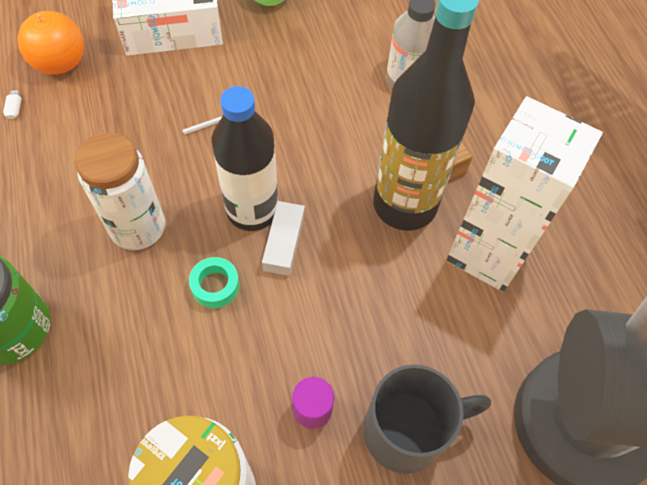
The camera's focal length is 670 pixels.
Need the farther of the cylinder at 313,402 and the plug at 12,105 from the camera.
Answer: The plug.
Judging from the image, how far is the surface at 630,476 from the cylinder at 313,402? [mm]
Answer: 295 mm.
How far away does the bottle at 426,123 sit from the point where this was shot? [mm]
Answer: 588 mm.
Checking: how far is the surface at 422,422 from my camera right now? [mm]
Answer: 654 mm.
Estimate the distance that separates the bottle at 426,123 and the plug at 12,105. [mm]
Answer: 523 mm.
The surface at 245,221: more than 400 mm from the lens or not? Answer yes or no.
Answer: Yes.
